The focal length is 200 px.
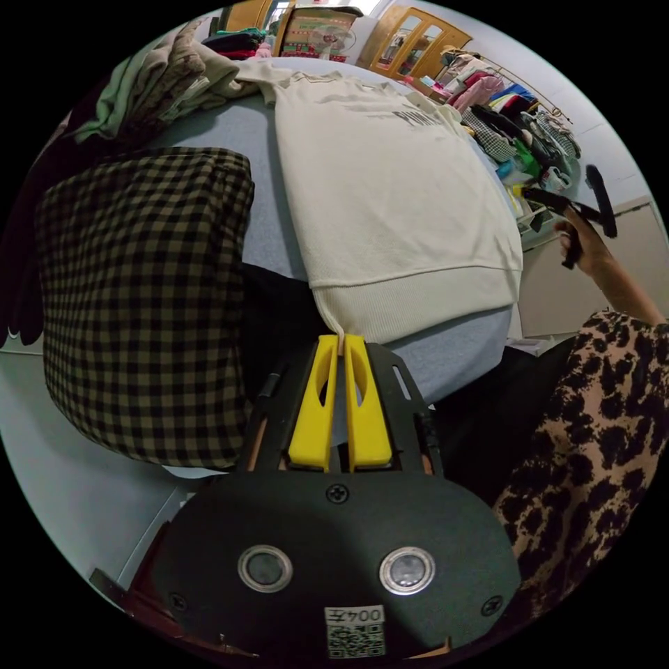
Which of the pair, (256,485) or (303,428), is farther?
(303,428)

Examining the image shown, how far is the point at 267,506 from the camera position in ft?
0.136

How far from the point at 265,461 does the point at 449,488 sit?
61 millimetres

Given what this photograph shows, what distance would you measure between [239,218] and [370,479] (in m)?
0.244

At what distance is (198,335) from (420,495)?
0.175m

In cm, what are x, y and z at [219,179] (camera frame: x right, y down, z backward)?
(-11.8, -16.2, -13.6)

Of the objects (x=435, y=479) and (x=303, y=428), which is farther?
(x=303, y=428)

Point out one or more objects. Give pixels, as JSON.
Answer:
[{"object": "checked cushion", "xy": [139, 300]}, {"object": "shirt", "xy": [389, 210]}]

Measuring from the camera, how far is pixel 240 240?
0.179 metres

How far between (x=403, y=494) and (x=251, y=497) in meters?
0.044

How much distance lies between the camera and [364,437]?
0.226 ft

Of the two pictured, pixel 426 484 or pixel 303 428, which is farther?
pixel 303 428

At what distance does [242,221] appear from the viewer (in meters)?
0.177

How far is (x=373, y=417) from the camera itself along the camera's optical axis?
7.6 cm

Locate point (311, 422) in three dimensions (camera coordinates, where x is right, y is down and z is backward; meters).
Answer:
(-0.010, 0.031, -0.072)

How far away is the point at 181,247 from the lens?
12.3cm

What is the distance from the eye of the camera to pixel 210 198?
0.132 meters

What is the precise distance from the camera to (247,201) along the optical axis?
17.8cm
